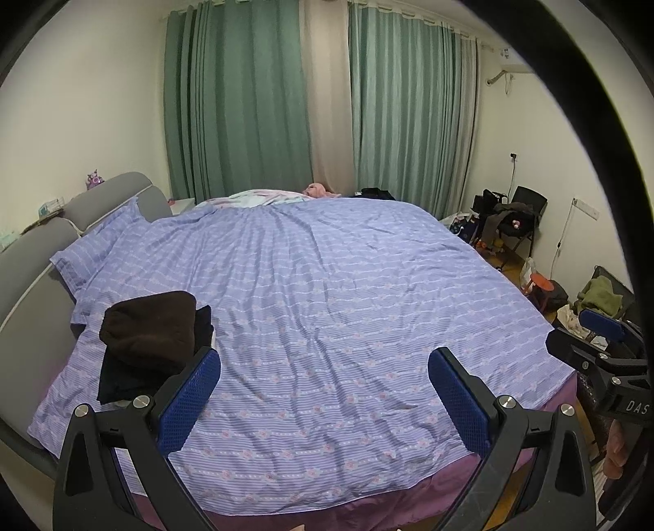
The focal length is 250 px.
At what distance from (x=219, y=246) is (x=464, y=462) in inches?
48.35

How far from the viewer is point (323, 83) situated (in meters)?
1.823

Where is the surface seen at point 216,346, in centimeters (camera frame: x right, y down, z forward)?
(-30.4, 19.5, 64.8)

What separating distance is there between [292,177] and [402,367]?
86.21 inches

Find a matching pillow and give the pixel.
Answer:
(98, 249)

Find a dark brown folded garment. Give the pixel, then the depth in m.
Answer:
[151, 323], 0.473 m

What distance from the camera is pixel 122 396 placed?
41.0cm

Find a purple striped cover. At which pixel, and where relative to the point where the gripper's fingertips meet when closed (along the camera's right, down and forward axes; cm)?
[348,306], offset (7.7, 5.8, 66.2)

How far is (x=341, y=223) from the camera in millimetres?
1359

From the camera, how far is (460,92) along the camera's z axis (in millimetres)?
1940

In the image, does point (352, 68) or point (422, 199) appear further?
point (422, 199)

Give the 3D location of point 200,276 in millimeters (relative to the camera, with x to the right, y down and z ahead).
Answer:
(-479, -2, 900)

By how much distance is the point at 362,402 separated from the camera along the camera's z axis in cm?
52.1

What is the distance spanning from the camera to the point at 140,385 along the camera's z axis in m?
0.421

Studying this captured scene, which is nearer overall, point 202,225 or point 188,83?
point 202,225

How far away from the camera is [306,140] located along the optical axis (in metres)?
2.149

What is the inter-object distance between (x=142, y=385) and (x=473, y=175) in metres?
3.489

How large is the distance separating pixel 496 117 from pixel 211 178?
3242 mm

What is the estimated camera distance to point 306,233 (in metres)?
1.225

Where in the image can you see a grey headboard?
(37, 261)
